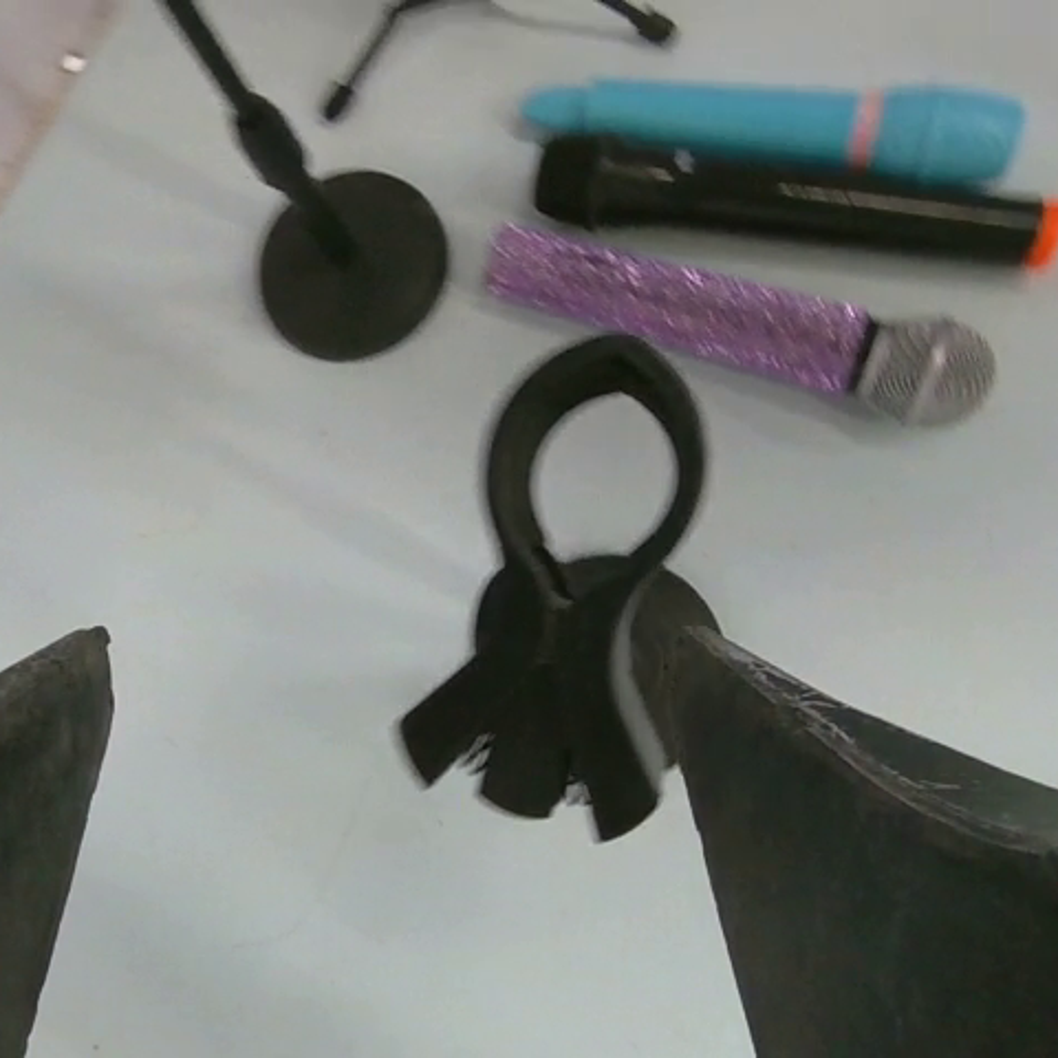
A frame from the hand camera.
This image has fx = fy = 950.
nearest to cam (the black clip stand located at (549, 715)|the microphone located at (913, 364))	The black clip stand
object length the microphone located at (913, 364)	9 inches
